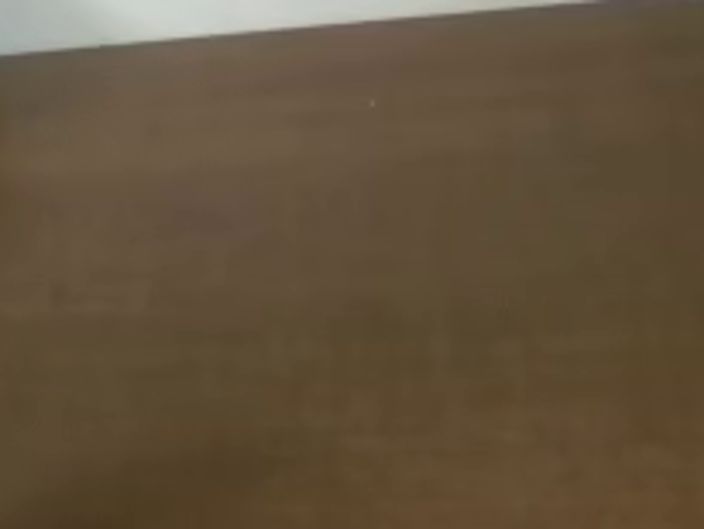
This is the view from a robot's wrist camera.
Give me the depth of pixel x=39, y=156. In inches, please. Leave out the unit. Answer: 20.7
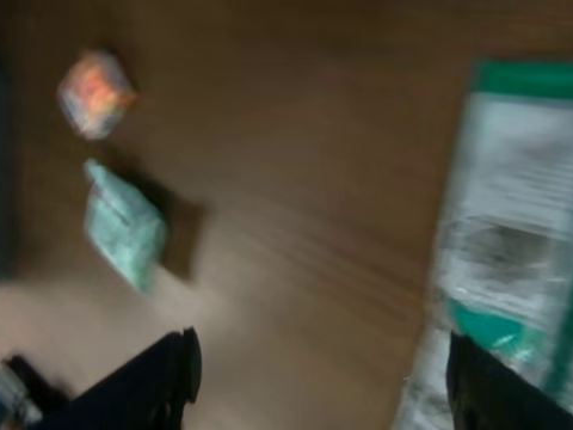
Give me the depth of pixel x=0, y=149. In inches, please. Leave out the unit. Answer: 21.8
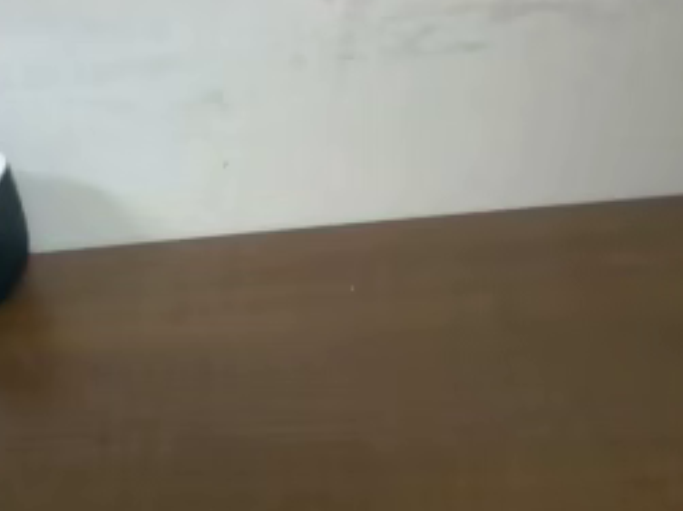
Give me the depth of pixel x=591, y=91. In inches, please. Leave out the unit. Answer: 23.5
